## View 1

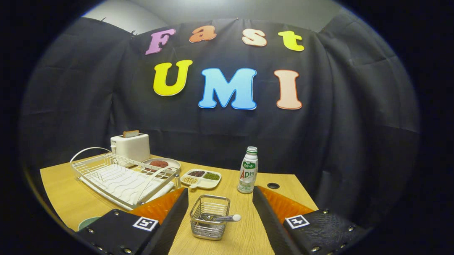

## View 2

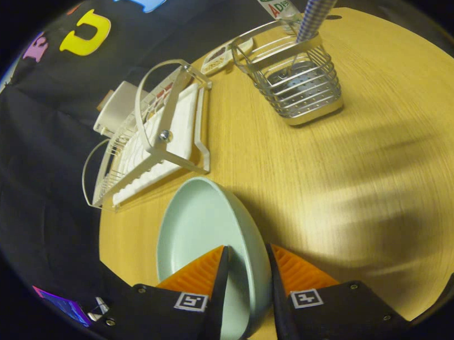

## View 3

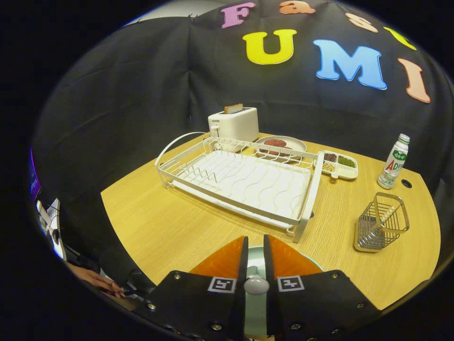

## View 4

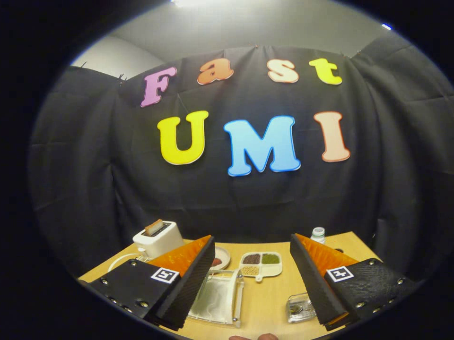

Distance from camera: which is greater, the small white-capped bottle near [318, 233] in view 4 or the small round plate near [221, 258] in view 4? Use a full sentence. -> Of the small white-capped bottle near [318, 233] in view 4 and the small round plate near [221, 258] in view 4, the one sitting further away is the small round plate.
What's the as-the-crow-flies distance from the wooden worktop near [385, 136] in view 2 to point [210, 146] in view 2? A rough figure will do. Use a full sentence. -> Between the wooden worktop near [385, 136] in view 2 and point [210, 146] in view 2, the distance is 231 mm.
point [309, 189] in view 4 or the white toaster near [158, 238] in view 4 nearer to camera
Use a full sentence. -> Between point [309, 189] in view 4 and the white toaster near [158, 238] in view 4, the one closer to the camera is the white toaster near [158, 238] in view 4.
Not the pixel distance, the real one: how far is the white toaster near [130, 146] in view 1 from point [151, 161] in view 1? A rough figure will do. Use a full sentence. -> The distance from the white toaster near [130, 146] in view 1 to point [151, 161] in view 1 is 151 mm.
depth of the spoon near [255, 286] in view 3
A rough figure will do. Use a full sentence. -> The camera is separated from the spoon near [255, 286] in view 3 by 60 mm.
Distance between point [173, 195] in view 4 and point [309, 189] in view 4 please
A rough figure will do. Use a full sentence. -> The straight-line distance between point [173, 195] in view 4 and point [309, 189] in view 4 is 682 mm.
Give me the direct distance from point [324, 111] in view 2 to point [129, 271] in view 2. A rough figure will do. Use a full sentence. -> Measured in 3D, the distance from point [324, 111] in view 2 to point [129, 271] in view 2 is 500 mm.
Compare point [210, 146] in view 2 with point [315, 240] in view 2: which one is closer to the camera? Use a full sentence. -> Of the two, point [210, 146] in view 2 and point [315, 240] in view 2, the one nearest the camera is point [315, 240] in view 2.
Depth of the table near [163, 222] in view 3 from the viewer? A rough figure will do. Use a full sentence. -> From where the picture was taken, the table near [163, 222] in view 3 is about 340 mm away.
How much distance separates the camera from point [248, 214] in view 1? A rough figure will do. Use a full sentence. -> The camera sees point [248, 214] in view 1 at a depth of 317 mm.
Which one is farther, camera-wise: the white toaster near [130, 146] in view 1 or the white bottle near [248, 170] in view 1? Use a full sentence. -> From the camera's viewpoint, the farther of the white toaster near [130, 146] in view 1 and the white bottle near [248, 170] in view 1 is the white toaster.
